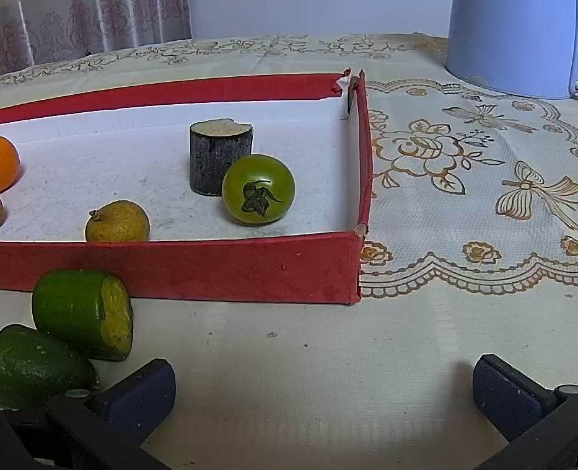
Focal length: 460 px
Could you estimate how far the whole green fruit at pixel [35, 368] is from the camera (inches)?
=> about 5.2 inches
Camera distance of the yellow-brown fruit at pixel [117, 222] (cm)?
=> about 19.8 centimetres
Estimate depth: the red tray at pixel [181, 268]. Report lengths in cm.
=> about 17.2 centimetres
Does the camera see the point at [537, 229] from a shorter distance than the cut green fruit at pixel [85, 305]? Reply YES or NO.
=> NO
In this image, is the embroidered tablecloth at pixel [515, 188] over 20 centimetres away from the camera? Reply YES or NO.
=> YES
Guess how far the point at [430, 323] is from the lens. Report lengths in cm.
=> about 17.1 centimetres
